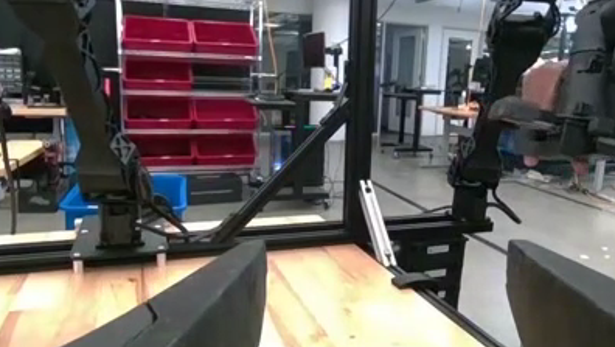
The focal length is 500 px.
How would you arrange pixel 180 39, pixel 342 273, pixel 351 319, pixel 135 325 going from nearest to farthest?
pixel 135 325 < pixel 351 319 < pixel 342 273 < pixel 180 39

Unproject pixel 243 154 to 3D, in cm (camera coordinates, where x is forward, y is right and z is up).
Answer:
(369.8, -45.9, 13.4)

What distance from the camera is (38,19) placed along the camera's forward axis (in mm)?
544

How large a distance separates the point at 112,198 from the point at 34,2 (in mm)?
274

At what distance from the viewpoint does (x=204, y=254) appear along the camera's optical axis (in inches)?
29.91

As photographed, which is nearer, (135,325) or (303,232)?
(135,325)

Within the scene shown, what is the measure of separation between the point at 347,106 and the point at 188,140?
10.253ft

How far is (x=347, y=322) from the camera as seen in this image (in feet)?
1.837

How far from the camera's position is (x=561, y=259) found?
8.9 centimetres

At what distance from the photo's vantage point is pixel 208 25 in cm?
361.5

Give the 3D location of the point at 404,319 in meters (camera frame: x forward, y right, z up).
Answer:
(0.568, 0.112, -0.167)

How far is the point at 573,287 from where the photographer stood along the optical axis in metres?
0.078

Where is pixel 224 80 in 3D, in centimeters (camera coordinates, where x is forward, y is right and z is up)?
(365.9, -58.6, 66.4)

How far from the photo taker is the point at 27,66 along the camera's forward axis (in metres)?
3.689

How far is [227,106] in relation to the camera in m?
3.679

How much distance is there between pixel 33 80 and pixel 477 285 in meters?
3.282

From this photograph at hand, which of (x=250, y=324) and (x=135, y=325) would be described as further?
(x=250, y=324)

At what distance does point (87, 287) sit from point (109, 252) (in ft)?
0.227

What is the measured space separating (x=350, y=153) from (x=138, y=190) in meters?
0.321

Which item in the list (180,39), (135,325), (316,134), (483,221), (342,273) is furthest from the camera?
(180,39)

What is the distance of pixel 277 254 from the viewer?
2.537 ft

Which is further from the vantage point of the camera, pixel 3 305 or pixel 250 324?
pixel 3 305

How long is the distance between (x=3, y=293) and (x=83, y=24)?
33.8 centimetres
